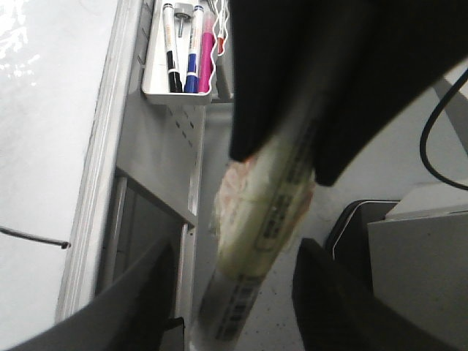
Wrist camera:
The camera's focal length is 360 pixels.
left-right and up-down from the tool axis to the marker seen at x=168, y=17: left by 3.2 inches / up by 3.2 inches
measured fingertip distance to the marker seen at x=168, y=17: 17.4 inches
